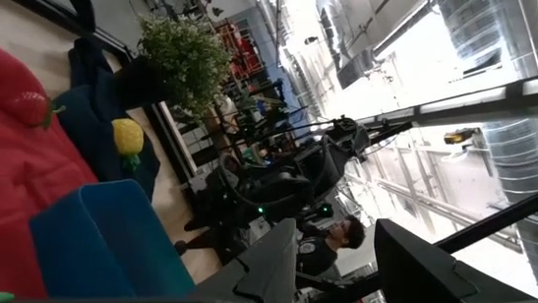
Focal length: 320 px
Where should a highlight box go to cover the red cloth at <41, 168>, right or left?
left

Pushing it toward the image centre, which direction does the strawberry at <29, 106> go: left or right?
right

